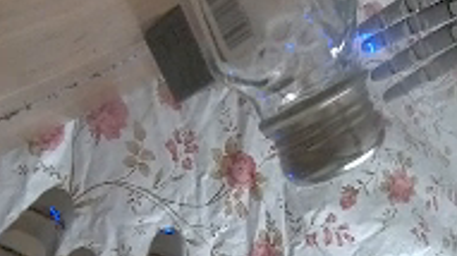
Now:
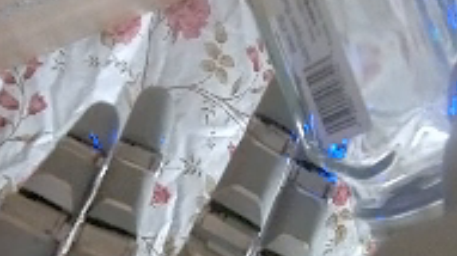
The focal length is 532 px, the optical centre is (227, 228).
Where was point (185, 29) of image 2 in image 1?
[106, 132]
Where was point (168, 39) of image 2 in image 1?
[91, 142]
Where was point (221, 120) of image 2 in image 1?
[147, 209]
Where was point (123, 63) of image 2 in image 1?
[50, 168]
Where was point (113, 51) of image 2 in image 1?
[40, 158]
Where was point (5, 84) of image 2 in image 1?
out of view
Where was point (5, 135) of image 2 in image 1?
out of view
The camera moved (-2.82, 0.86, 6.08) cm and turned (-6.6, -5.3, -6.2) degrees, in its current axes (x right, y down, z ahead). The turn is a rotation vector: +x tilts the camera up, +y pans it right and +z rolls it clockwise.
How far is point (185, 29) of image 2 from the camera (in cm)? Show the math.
Match in image 1: (106, 132)
Lens distortion: small, but non-square pixels can throw off triangulation
Estimated depth ~ 67.0 cm
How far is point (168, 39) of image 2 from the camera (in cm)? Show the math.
Match in image 1: (91, 142)
Lens distortion: small, but non-square pixels can throw off triangulation
Estimated depth ~ 66.5 cm
